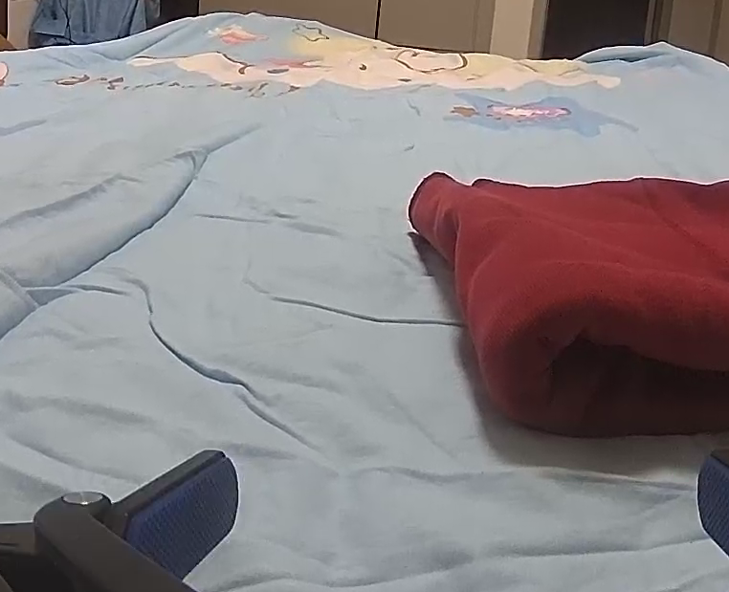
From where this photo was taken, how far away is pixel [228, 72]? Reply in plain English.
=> Along the camera's viewing axis, pixel [228, 72] is 1.263 m out.
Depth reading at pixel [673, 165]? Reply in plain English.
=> The estimated depth of pixel [673, 165] from the camera is 0.708 m.
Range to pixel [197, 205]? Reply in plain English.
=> The camera is separated from pixel [197, 205] by 0.516 m.
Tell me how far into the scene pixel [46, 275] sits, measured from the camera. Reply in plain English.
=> The distance between the lens and pixel [46, 275] is 0.359 m.
